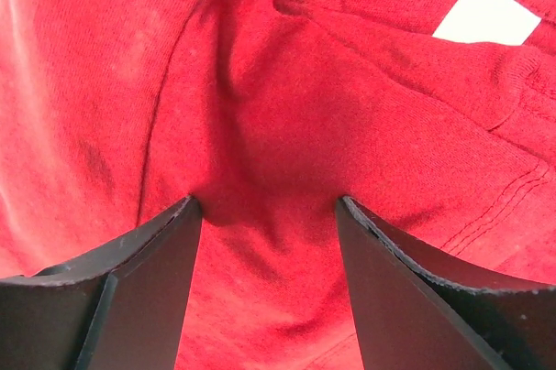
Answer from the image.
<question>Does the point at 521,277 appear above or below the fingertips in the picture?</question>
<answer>below</answer>
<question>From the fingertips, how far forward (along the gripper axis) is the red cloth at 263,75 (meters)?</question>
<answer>0.023 meters</answer>
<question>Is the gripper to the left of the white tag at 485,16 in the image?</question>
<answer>yes</answer>
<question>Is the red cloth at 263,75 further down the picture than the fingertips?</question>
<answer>no</answer>
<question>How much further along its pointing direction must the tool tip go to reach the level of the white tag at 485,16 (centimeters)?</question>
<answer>3.5 centimeters</answer>
